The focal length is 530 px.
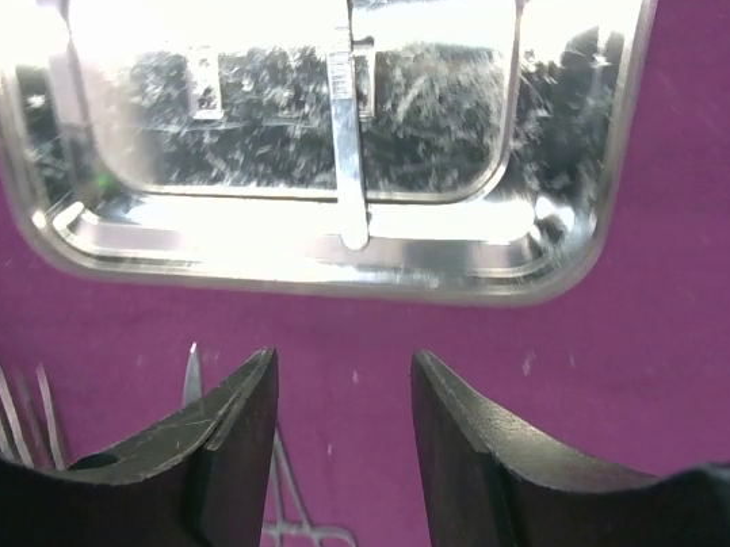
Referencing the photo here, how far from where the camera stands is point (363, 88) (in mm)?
192

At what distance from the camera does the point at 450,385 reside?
11.2cm

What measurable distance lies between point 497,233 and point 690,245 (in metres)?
0.070

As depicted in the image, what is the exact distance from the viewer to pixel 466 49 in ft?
0.598

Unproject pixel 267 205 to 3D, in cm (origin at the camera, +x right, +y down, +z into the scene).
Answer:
(-3.9, -2.7, 21.6)

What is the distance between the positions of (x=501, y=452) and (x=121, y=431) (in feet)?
0.867

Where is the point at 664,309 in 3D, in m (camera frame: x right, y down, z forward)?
(0.117, 0.014, 0.211)

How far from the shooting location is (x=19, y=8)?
19.4 cm

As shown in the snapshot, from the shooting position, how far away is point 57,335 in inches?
10.25

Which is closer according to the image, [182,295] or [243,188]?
[243,188]

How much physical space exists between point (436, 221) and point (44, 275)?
185mm

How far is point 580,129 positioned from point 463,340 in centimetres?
9.4

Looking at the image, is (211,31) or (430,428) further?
(211,31)

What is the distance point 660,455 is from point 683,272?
0.091 metres

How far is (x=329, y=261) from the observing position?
0.221 meters

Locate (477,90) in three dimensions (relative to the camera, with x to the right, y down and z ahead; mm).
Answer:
(39, -63, 187)

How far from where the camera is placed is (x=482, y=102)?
0.618 ft

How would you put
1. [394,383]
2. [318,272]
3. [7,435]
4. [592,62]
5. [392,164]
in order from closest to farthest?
1. [592,62]
2. [392,164]
3. [318,272]
4. [394,383]
5. [7,435]

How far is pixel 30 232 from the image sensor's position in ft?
0.757

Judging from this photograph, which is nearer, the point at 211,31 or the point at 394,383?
the point at 211,31

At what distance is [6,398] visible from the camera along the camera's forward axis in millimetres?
285

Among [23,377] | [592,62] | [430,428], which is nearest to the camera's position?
[430,428]

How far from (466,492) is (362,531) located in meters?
0.236
